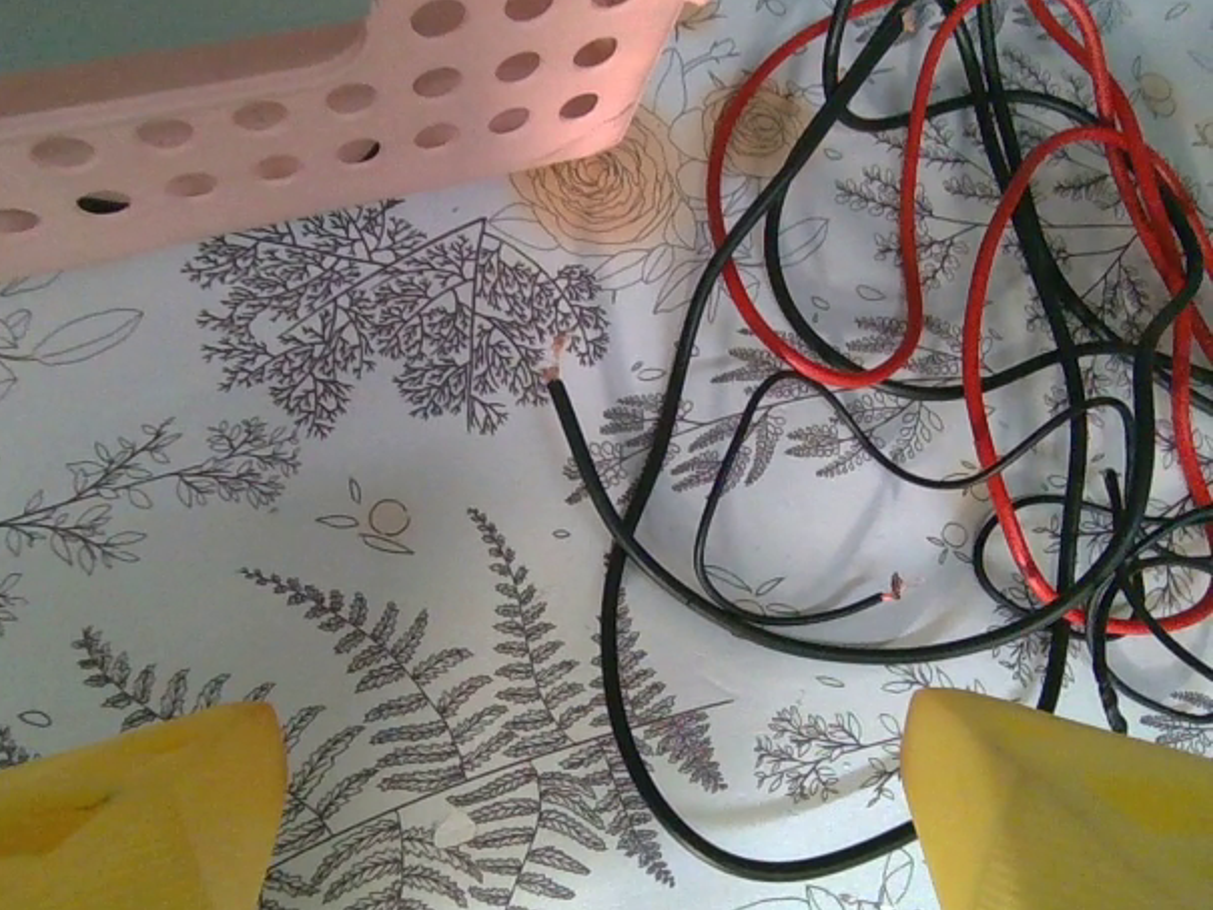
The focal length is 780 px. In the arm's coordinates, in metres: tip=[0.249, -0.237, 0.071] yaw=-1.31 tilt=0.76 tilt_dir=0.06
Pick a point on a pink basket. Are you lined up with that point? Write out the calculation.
Pink basket: at (480, 73)
Where the gripper would land if it went straight down: (535, 717)
Error right in the picture ≈ -0.015 m
Error up in the picture ≈ 0.106 m
Picture right, in the arm's axes = (cos(yaw), sin(yaw)) = (cos(-1.31), sin(-1.31)) = (0.258, -0.966)
Picture up, in the arm's axes = (-sin(yaw), cos(yaw)) = (0.966, 0.258)
Move = error right * picture right + error up * picture up = -0.015 * (0.258, -0.966) + 0.106 * (0.966, 0.258) = (0.099, 0.042) m
New position = tip + move = (0.249, -0.237) + (0.099, 0.042) = (0.348, -0.195) m
Length of the move = sqrt(0.099^2 + 0.042^2) = 0.108 m
Lined up (within 0.02 m)? 0.108 >= 0.02, so no
